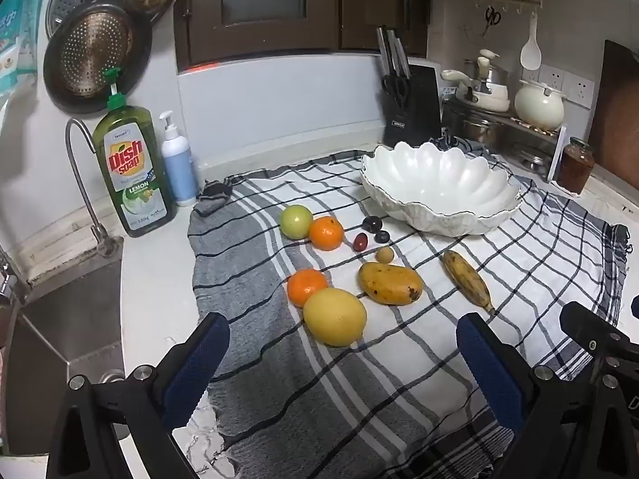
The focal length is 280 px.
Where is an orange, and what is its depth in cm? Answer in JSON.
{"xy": [304, 282], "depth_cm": 28.9}
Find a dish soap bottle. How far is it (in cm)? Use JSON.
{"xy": [127, 150], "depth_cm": 31.9}
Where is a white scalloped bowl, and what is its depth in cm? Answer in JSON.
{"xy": [449, 193], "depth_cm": 50.7}
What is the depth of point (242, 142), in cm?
55.3
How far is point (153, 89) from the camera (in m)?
0.37
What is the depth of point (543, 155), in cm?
67.4
